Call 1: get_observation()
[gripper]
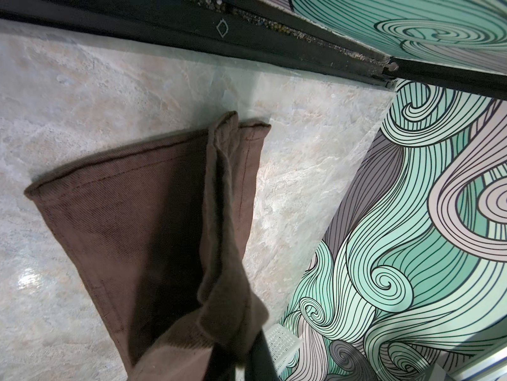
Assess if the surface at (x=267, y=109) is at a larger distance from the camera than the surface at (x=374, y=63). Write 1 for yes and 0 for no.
0

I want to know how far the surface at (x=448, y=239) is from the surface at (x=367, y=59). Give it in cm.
38.6 centimeters

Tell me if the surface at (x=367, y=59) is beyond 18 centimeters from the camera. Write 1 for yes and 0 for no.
1

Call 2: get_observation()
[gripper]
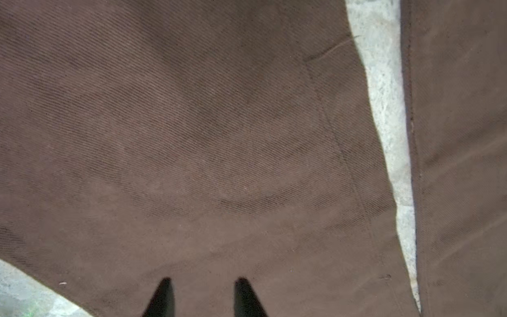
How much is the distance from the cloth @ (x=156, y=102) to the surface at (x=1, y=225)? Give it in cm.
11.0 centimeters

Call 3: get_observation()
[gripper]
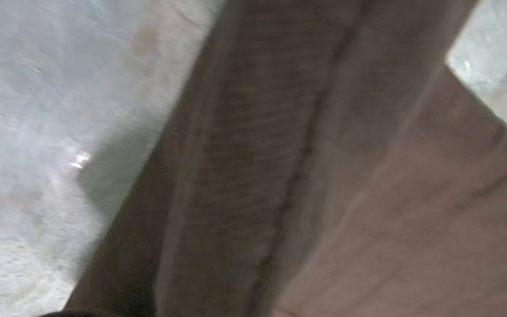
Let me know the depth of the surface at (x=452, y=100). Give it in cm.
20.2 centimeters

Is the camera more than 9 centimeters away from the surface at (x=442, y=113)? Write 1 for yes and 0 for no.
1

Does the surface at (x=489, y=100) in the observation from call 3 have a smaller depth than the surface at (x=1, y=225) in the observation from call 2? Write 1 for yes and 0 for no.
0

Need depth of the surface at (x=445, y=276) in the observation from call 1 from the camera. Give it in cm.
49.8 centimeters

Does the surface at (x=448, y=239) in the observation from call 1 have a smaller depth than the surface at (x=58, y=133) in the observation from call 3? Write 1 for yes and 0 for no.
0

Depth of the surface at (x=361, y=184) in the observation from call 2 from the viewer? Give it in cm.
21.4 centimeters

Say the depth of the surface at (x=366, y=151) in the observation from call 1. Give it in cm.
52.2 centimeters

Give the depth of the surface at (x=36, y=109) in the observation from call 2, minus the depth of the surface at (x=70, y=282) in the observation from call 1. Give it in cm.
-7.4 centimeters

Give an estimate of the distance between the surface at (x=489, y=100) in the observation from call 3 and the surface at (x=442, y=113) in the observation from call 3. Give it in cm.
2.2 centimeters

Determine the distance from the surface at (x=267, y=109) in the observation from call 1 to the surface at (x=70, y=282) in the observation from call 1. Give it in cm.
25.7 centimeters

